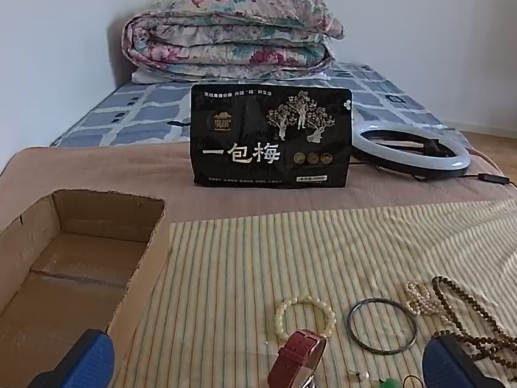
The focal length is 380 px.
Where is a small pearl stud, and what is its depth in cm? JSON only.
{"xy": [360, 376], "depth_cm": 29.4}
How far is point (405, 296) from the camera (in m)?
0.373
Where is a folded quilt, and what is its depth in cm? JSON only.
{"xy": [229, 33], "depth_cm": 112.8}
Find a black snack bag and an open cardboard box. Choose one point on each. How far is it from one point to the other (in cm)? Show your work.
Black snack bag: at (270, 136), depth ≈ 53.6 cm
Open cardboard box: at (56, 283), depth ≈ 36.3 cm
Gap in the image plane ≈ 30.6 cm
Depth gap = 53.6 − 36.3 = 17.3 cm
Distance = √(gap in the image plane² + depth gap²) = √(30.6² + 17.3²) = 35.2 cm
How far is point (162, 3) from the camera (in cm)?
104.0
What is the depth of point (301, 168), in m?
0.549
